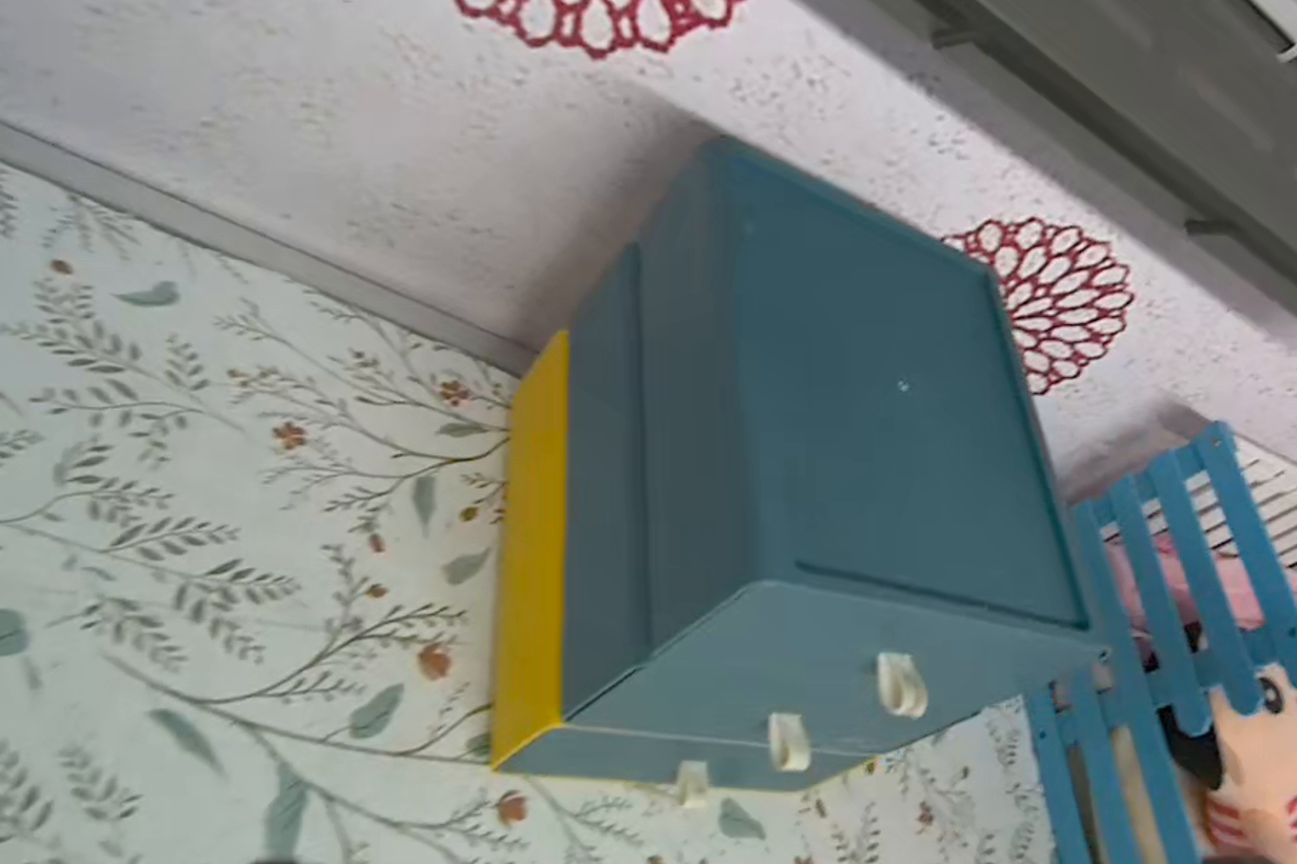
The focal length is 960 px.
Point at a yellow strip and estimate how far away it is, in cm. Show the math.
Pixel: (532, 556)
Opposite edges: (525, 744), (536, 361)
Apparent span = sqrt((536 - 525)^2 + (744 - 361)^2) = 383 px
Actual span: about 18.7 cm
Distance from the camera = focal length * actual span / apparent span = 960 * 18.7 / 383 = 46.9 cm
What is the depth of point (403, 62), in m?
0.47
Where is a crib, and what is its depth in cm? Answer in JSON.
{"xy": [1132, 817], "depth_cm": 64.6}
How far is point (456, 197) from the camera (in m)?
0.53
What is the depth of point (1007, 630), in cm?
37.9
